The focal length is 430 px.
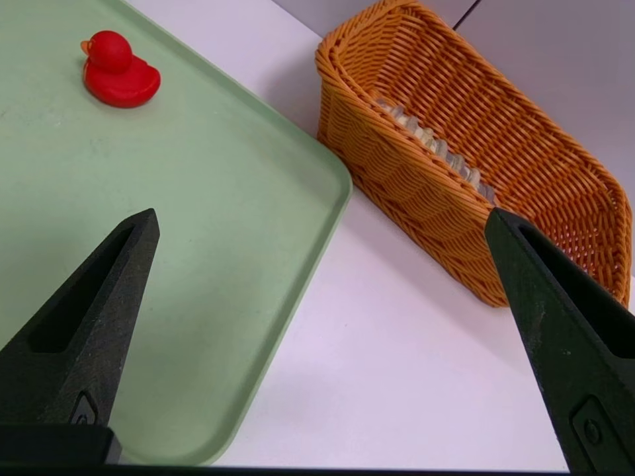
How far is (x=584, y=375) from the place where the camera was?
7.8 cm

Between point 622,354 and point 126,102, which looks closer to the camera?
point 622,354

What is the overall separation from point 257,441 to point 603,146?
17.05 inches

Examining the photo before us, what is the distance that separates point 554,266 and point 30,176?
268 millimetres

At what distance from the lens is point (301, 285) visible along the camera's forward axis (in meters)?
0.290

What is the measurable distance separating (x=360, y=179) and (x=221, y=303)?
170 mm

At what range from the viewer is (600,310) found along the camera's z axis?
0.085 meters

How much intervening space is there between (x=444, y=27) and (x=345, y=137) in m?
0.170

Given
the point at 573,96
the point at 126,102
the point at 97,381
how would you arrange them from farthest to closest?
1. the point at 573,96
2. the point at 126,102
3. the point at 97,381

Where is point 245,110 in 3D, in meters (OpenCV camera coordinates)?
(-0.060, -0.106, 0.354)

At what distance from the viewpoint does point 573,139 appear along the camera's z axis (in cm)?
45.3

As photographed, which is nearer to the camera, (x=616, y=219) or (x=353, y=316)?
(x=353, y=316)

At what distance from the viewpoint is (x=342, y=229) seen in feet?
1.137

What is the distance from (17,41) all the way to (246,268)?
22.4 centimetres

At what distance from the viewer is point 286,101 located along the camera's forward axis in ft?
1.278

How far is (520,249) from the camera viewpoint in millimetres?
101

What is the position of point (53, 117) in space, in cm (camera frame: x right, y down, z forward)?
(-17.2, -7.9, 26.6)

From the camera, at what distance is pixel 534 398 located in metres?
0.358

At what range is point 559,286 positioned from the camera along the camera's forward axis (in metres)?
0.091

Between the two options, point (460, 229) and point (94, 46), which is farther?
point (460, 229)

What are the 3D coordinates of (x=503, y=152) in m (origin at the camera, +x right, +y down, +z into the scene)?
(0.185, -0.086, 0.446)

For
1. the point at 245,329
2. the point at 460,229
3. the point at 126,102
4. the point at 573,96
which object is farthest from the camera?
the point at 573,96

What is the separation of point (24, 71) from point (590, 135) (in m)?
0.497
